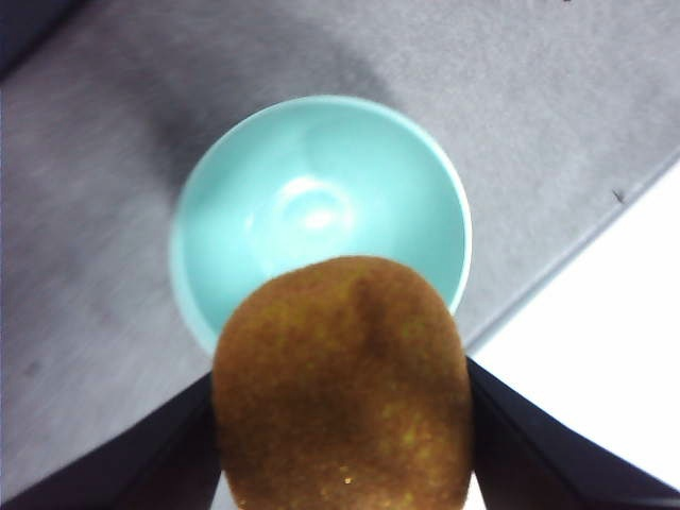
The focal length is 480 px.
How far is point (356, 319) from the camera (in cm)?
9.2
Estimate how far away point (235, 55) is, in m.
0.231
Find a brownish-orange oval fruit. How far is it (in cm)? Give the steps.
Position in the image: (343, 403)
Edges: (214, 383), (468, 383)
Apparent span = 468 - 214 = 254 px
Real span ≈ 5.1 cm
Depth = focal length * real span / apparent span = 480 * 5.1 / 254 = 9.6 cm
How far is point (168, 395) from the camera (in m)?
0.258
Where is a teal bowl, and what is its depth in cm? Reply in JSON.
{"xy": [320, 177], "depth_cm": 24.3}
